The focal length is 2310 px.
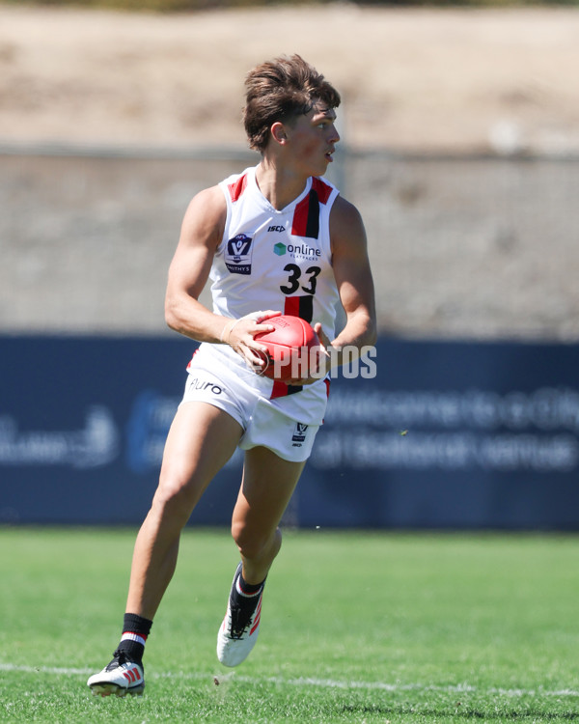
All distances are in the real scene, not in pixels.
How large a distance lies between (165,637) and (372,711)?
450 cm

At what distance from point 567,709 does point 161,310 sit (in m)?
26.8

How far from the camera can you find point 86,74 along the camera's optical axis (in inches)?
2089

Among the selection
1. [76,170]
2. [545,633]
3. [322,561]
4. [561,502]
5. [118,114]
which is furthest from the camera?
[118,114]

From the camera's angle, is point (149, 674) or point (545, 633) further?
point (545, 633)

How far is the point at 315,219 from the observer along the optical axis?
10.3 m

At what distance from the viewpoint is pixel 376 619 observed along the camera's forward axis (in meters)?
15.6

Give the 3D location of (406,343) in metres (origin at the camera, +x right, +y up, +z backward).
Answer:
(1.34, 0.21, -26.33)

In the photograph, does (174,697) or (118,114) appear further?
(118,114)

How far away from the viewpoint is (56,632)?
13836 mm

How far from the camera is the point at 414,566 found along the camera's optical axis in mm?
21453

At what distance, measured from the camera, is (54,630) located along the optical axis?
1397cm

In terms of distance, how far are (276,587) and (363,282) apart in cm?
860

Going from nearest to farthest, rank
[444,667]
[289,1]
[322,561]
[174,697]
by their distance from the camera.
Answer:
[174,697] < [444,667] < [322,561] < [289,1]

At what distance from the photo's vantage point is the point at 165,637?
1378 cm

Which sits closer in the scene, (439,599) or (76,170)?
(439,599)

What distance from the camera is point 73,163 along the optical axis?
37.5 metres

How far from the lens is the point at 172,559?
369 inches

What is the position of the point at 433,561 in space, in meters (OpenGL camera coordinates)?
(1.38, -1.91, -22.16)

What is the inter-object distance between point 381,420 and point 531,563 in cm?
409

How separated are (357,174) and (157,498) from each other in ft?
103

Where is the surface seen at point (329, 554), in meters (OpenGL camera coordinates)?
(0.40, -1.92, -23.05)

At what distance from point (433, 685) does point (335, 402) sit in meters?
14.8
